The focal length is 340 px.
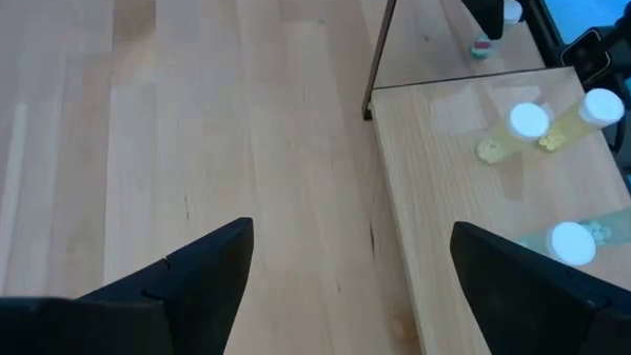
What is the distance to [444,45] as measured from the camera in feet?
1.24

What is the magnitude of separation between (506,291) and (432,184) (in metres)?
0.21

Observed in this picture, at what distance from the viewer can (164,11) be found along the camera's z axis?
391mm

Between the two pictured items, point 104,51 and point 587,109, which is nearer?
point 587,109

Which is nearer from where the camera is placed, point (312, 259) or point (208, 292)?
point (208, 292)

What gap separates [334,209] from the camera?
320 millimetres

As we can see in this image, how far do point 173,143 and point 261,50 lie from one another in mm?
139

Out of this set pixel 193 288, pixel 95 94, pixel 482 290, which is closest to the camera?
pixel 193 288

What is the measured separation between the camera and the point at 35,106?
0.35m

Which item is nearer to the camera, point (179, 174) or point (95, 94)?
point (179, 174)

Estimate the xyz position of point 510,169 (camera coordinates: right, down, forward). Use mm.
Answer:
(165, -7, 283)

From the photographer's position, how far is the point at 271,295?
0.970 feet

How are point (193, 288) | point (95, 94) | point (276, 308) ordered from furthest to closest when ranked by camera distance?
point (95, 94), point (276, 308), point (193, 288)

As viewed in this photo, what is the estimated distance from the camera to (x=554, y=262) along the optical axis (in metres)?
0.07

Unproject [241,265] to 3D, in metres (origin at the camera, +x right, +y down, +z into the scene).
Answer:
(-0.020, 0.024, 0.094)

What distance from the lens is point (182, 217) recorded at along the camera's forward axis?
0.32 m

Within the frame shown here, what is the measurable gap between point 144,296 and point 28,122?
39.3 cm

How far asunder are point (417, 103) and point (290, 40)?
166 millimetres

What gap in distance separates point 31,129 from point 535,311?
1.433 feet

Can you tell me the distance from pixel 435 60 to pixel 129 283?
0.38m

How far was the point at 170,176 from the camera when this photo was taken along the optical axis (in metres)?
0.33

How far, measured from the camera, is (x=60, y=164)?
33.2 cm

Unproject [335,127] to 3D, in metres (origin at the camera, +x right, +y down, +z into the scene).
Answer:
(0.020, -0.050, 0.346)
